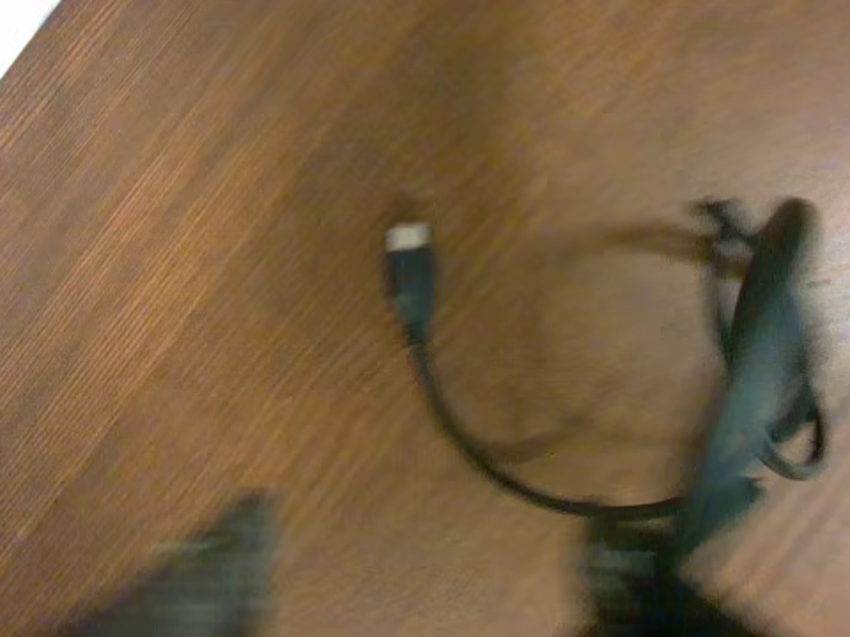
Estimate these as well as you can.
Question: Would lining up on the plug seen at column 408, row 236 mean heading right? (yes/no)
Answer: no

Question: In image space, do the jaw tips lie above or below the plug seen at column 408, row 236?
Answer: below

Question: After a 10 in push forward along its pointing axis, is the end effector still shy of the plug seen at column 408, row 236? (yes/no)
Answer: no

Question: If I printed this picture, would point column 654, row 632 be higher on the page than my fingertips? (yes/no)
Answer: no

